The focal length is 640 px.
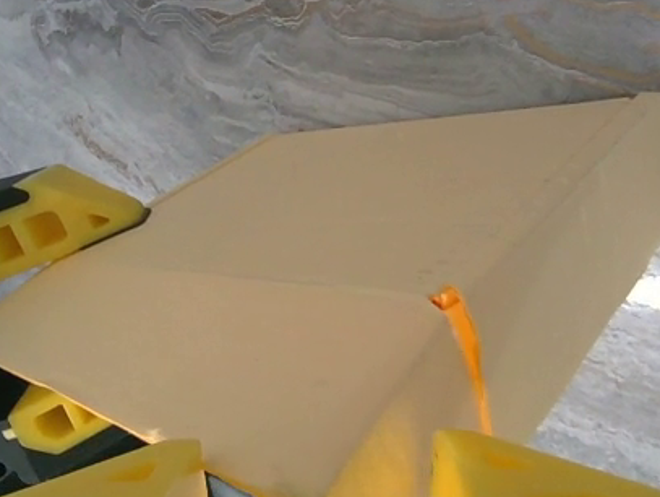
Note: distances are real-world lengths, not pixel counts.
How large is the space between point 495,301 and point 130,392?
0.069 metres

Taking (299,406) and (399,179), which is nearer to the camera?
(299,406)

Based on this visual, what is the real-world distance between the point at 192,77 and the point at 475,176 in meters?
0.187

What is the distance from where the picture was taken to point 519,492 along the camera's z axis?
7.3cm

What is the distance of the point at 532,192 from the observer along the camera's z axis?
0.134 m

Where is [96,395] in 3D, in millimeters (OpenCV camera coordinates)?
(-45, 28, 121)

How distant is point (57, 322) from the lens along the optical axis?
0.158m

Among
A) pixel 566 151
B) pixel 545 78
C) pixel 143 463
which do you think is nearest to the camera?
pixel 143 463

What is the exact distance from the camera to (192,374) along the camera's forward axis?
0.378ft

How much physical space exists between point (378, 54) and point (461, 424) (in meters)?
0.147

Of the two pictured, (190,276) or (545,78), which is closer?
(190,276)

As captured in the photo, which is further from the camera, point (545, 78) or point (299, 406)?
point (545, 78)

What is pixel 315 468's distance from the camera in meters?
0.087

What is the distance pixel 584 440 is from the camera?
0.224 m

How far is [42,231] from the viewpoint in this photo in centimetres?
19.7

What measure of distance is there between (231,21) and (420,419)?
212 mm

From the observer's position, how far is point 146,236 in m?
0.192

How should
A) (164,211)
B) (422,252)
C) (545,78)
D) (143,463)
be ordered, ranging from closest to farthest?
1. (143,463)
2. (422,252)
3. (545,78)
4. (164,211)

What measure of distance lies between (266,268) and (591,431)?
142 mm

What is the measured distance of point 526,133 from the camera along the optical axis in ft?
0.541

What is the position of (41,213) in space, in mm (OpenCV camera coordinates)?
(-90, -11, 194)

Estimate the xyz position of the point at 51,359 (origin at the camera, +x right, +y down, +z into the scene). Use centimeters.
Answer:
(-6.3, 2.5, 14.1)

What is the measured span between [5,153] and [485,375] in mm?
480
